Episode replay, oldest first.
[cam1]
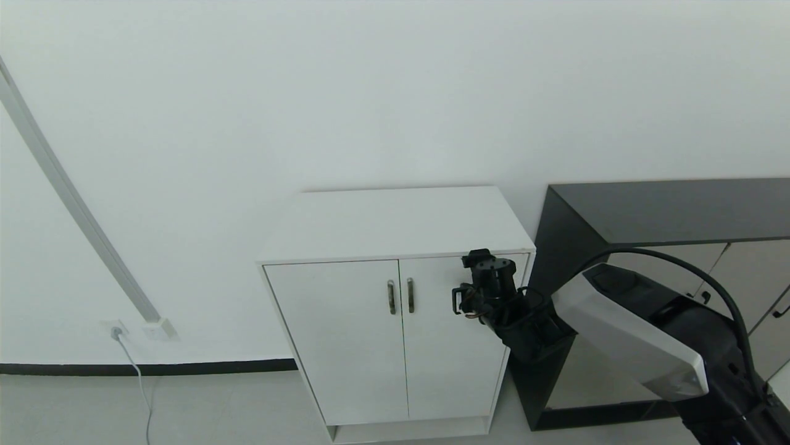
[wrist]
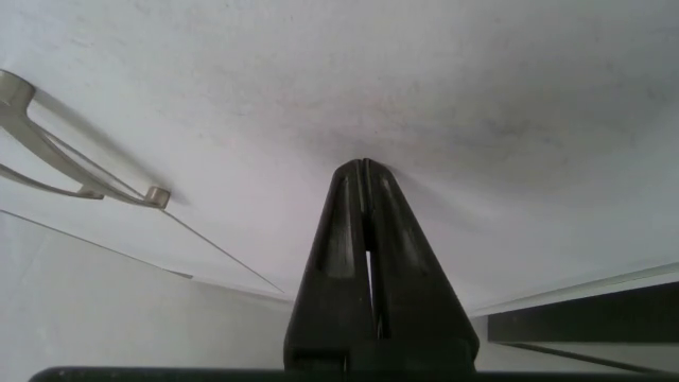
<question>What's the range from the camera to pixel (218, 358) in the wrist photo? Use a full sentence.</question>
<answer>The depth of pixel (218, 358) in the wrist photo is 77.8 centimetres.</answer>
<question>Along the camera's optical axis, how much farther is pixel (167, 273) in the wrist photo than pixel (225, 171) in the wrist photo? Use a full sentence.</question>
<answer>Behind pixel (225, 171) in the wrist photo, at a greater camera distance, sits pixel (167, 273) in the wrist photo, by 63.1 centimetres.</answer>
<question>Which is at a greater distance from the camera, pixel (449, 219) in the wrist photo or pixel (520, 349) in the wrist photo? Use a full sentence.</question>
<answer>Of the two, pixel (449, 219) in the wrist photo and pixel (520, 349) in the wrist photo, the farther is pixel (520, 349) in the wrist photo.</answer>
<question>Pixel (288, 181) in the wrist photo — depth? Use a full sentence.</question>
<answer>Pixel (288, 181) in the wrist photo lies at roughly 19.3 centimetres from the camera.</answer>
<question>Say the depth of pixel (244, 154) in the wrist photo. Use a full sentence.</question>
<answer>The range from the camera to pixel (244, 154) in the wrist photo is 17.5 centimetres.</answer>
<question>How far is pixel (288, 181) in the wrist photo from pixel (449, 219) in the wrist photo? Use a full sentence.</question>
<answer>The 3D distance between pixel (288, 181) in the wrist photo and pixel (449, 219) in the wrist photo comes to 9.1 centimetres.</answer>
